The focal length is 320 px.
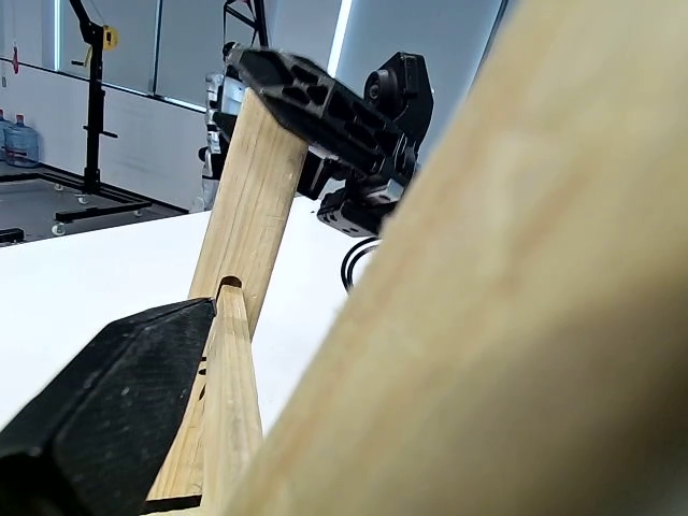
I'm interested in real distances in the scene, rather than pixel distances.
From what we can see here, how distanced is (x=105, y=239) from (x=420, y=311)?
1.941 feet

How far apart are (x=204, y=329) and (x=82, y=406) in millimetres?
41

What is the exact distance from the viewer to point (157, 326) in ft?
0.229

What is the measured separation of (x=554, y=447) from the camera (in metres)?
0.053

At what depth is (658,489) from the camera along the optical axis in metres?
0.054

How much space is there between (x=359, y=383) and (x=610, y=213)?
0.050 metres

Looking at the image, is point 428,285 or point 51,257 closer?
point 428,285

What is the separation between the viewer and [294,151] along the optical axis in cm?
16.5

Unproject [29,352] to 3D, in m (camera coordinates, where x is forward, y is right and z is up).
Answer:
(0.274, -0.266, -0.059)

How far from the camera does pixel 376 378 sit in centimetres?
6.1

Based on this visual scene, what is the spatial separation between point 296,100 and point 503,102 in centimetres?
9.5

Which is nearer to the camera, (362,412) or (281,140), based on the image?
(362,412)

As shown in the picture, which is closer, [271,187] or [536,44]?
[536,44]

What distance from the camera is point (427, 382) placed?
0.186ft

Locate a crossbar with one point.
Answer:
[232,410]

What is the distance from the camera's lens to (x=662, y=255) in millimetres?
47

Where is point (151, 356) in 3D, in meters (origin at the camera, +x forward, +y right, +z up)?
(0.066, -0.039, -0.015)

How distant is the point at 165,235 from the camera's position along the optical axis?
0.583 metres
